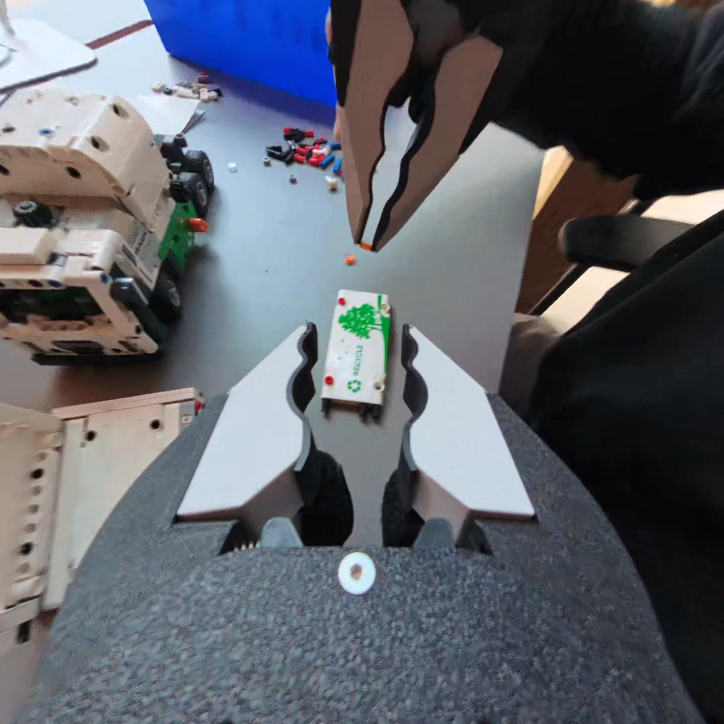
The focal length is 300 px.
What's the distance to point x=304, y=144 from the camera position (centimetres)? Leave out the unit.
32.4
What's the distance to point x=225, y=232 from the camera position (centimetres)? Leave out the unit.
26.0
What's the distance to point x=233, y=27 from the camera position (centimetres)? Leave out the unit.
34.3
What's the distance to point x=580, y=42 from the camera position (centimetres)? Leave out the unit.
21.3
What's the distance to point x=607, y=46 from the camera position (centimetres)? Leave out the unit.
21.7
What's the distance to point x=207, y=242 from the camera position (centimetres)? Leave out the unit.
25.4
